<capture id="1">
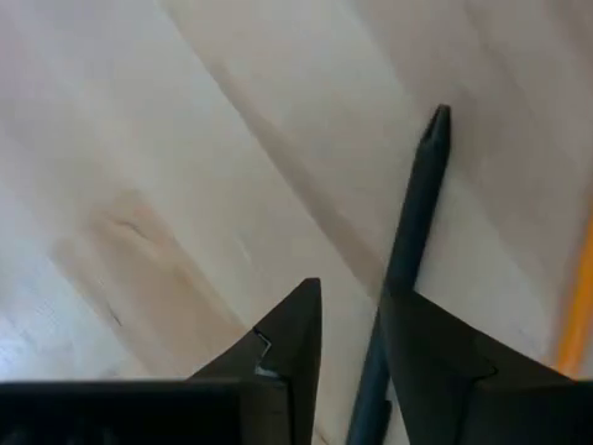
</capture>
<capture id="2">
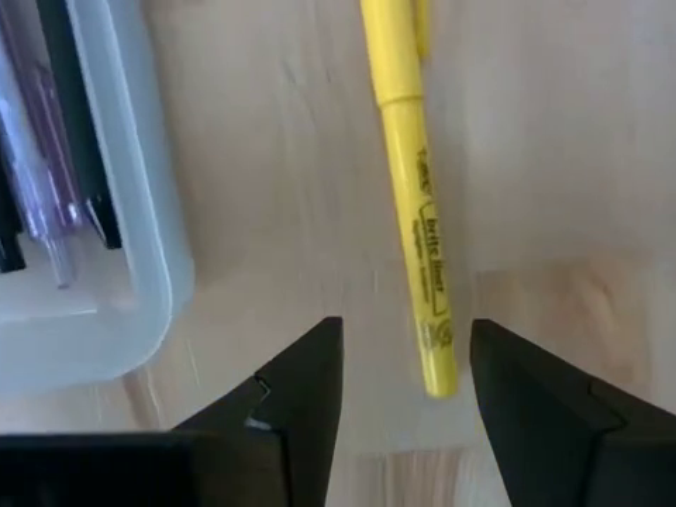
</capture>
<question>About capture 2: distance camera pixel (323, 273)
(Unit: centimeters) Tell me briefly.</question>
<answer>The photo places pixel (323, 273) at a depth of 11.6 cm.</answer>
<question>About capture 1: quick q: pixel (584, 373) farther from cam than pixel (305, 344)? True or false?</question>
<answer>True</answer>
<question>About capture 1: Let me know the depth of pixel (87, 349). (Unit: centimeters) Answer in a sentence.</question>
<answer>Seen from the camera, pixel (87, 349) lies at a depth of 15.4 cm.</answer>
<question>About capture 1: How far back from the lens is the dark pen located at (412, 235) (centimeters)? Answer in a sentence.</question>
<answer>Along the camera's viewing axis, the dark pen located at (412, 235) is 12.9 cm out.</answer>
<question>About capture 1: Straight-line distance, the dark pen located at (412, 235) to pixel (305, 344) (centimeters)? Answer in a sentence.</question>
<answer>Measured point to point, the dark pen located at (412, 235) and pixel (305, 344) are 7.1 cm apart.</answer>
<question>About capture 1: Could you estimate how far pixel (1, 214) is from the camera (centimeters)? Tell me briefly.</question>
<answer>Pixel (1, 214) sits 14.6 cm from the camera.</answer>
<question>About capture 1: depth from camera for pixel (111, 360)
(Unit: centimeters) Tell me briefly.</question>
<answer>The range from the camera to pixel (111, 360) is 15.4 cm.</answer>
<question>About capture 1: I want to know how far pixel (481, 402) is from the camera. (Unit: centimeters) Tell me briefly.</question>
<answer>The depth at pixel (481, 402) is 5.4 cm.</answer>
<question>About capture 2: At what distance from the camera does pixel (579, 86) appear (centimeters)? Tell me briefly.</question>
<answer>The photo places pixel (579, 86) at a depth of 10.2 cm.</answer>
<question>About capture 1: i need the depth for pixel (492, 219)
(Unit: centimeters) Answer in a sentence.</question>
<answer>Seen from the camera, pixel (492, 219) lies at a depth of 12.8 cm.</answer>
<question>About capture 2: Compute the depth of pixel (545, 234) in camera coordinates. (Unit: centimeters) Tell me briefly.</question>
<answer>The distance between the lens and pixel (545, 234) is 10.8 cm.</answer>
